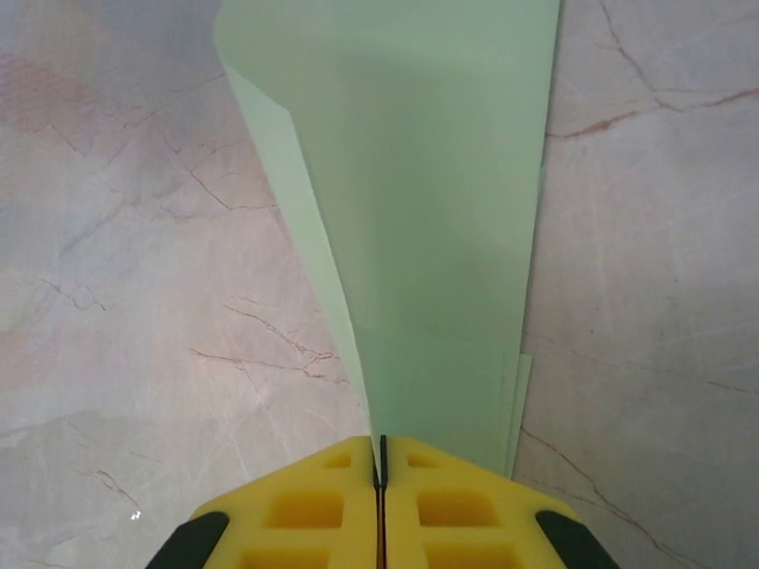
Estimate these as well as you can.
In the left-right direction, the folded layers at (415, 213) are displaced from the claw by 0.008 meters to the right.
The forward offset of the folded layers at (415, 213) from the gripper's fingertips along the gripper's axis is 0.039 meters.
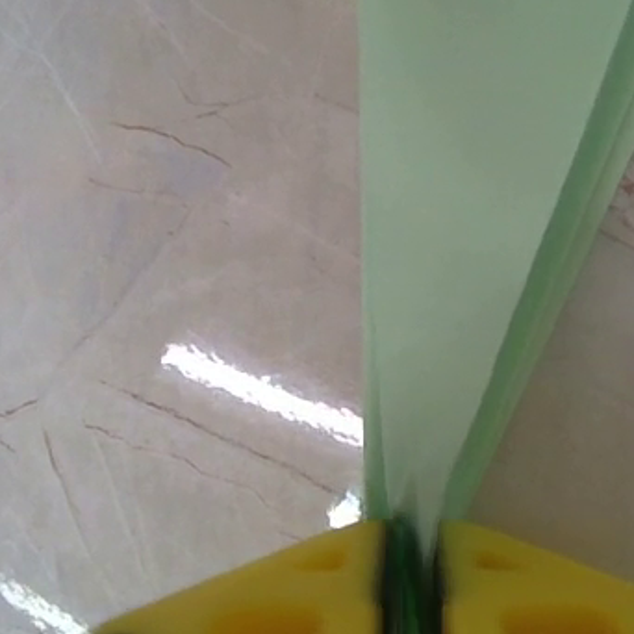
In the left-right direction, the folded pale-green paper at (501, 115) is displaced from the claw by 0.011 meters to the right.
The forward offset of the folded pale-green paper at (501, 115) from the gripper's fingertips along the gripper's axis is 0.018 meters.
